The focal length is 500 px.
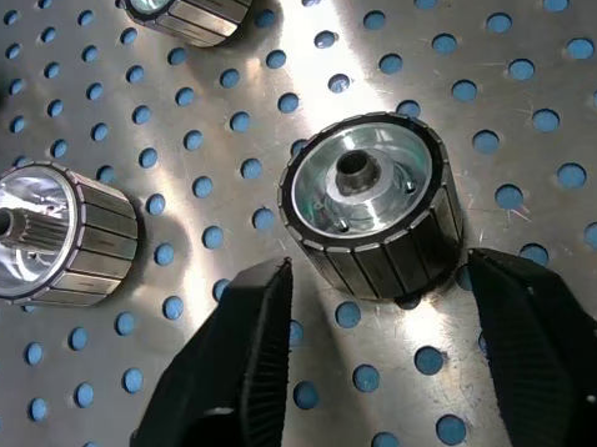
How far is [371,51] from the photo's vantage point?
13.5 cm

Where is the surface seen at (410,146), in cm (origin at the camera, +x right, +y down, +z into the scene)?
(2.3, -1.6, 10.1)

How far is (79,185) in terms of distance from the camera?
13.1 cm

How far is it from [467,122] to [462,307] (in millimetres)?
46

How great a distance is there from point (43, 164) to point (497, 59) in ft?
0.405

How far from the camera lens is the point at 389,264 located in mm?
98

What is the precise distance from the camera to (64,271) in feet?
0.413

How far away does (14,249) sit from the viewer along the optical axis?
0.426 feet

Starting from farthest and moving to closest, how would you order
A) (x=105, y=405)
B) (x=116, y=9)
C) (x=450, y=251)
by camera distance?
(x=116, y=9) → (x=105, y=405) → (x=450, y=251)

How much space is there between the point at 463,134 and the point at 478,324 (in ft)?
0.154

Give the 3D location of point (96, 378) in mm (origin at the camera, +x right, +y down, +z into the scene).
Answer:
(-55, 42, 139)

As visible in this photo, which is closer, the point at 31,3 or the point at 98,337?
the point at 98,337

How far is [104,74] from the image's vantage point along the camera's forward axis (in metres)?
0.169

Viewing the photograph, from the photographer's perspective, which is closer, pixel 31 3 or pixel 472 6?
pixel 472 6

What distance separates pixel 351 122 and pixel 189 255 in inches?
2.40

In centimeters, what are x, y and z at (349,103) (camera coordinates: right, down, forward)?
(1.4, -3.3, 13.4)

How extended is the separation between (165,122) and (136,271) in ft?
0.151

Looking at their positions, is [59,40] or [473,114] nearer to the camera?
[473,114]

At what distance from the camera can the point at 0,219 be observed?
0.130 meters

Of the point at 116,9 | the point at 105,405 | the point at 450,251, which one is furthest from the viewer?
the point at 116,9

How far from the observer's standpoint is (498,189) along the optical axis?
116 mm

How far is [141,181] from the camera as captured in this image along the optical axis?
151 millimetres

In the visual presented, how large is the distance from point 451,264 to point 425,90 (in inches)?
1.89
